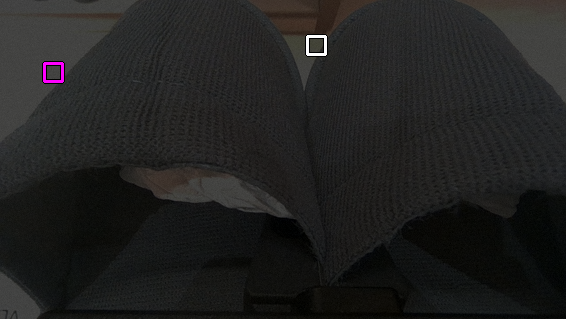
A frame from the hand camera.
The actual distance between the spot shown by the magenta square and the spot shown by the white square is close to 57.4 cm.
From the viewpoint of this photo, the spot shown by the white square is 60.6 cm away.
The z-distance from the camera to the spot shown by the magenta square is 61.3 cm.
